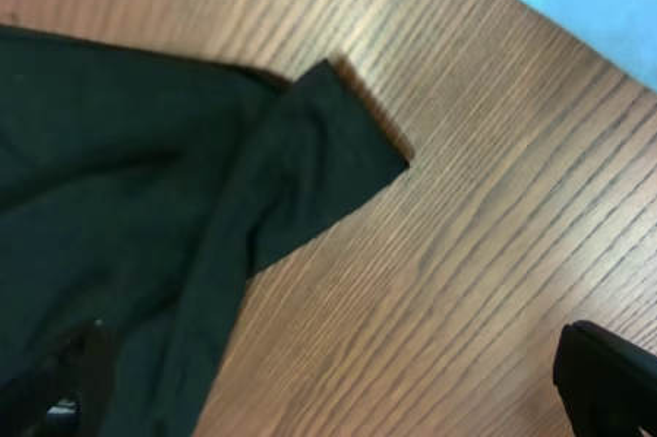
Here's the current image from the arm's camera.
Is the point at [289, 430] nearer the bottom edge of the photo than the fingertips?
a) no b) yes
b)
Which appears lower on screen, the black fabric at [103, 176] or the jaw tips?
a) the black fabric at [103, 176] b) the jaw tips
b)
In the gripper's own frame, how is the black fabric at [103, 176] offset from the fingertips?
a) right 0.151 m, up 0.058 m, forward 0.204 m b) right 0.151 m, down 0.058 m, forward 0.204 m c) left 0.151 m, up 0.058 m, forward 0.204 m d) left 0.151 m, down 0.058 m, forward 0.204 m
d)
